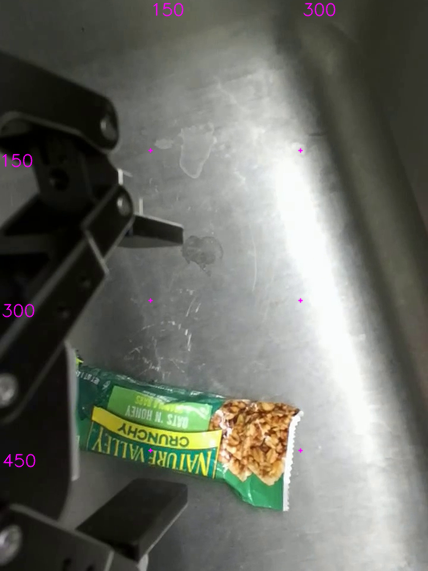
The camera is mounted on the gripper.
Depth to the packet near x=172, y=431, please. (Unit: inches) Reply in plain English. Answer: The packet near x=172, y=431 lies at roughly 8.5 in from the camera.
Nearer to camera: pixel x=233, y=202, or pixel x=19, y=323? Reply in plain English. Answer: Of pixel x=233, y=202 and pixel x=19, y=323, the lower depth value goes to pixel x=19, y=323.
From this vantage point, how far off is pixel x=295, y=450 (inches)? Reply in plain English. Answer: From the viewpoint of this photo, pixel x=295, y=450 is 9.1 in away.
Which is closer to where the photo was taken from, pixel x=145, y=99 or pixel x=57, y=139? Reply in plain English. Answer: For pixel x=145, y=99 versus pixel x=57, y=139, closer to the camera is pixel x=57, y=139.
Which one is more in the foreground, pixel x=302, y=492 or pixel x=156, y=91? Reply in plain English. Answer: Weighing pixel x=302, y=492 against pixel x=156, y=91 for camera distance, the nearer is pixel x=302, y=492.
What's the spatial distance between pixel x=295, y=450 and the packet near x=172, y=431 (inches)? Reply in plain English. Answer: From pixel x=295, y=450 to the packet near x=172, y=431 it is 2.6 in.
